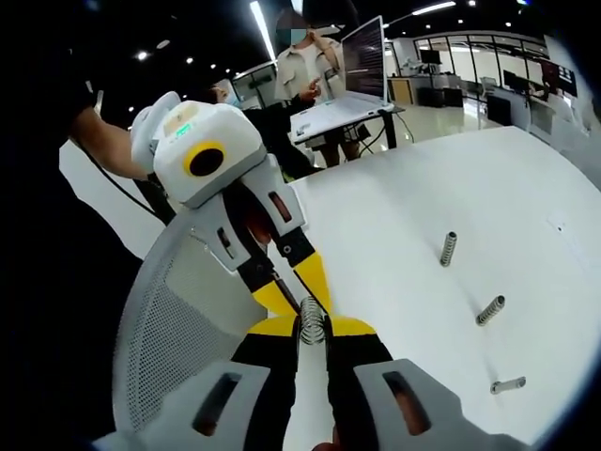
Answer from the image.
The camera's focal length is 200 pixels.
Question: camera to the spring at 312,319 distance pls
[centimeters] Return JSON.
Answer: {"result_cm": 11.9}

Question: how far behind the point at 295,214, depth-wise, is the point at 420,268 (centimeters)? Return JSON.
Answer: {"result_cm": 10.4}

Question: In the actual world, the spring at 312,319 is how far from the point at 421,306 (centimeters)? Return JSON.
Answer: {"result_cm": 17.1}

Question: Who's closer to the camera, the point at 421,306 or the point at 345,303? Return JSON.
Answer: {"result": "point at 421,306"}

